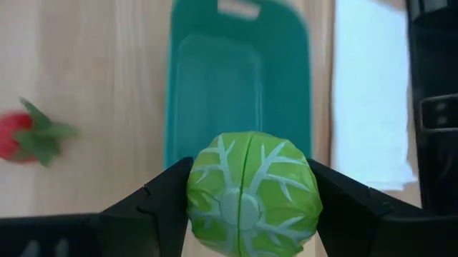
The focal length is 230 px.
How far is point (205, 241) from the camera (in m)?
0.081
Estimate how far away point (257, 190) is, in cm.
7.6
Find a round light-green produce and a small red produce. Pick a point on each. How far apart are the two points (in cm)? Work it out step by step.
Round light-green produce: pixel (253, 194), depth ~ 7.6 cm
Small red produce: pixel (23, 135), depth ~ 12.9 cm
Difference in the image plane ~ 12.5 cm
Depth difference = 12.9 - 7.6 = 5.3 cm
Distance = sqrt(difference in the image plane**2 + depth difference**2) = sqrt(12.5**2 + 5.3**2) = 13.6 cm
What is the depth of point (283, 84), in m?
0.194
